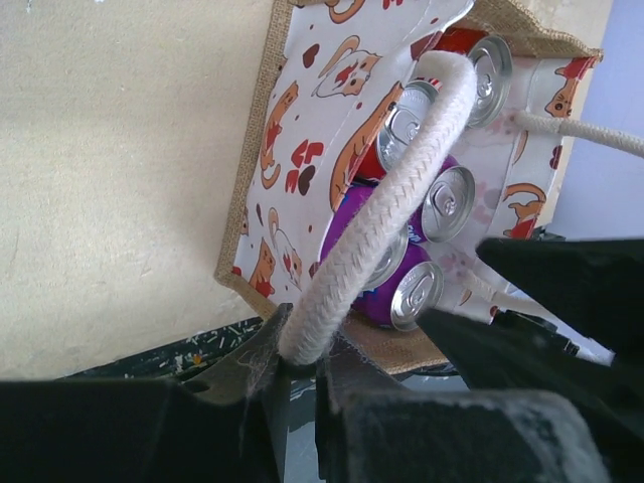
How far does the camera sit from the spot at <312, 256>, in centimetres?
19 centimetres
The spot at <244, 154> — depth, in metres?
0.28 metres
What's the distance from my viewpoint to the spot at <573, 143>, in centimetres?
60 centimetres
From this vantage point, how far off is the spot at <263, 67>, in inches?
11 inches
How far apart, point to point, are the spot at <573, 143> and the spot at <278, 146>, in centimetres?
56 centimetres
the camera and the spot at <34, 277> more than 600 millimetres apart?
no
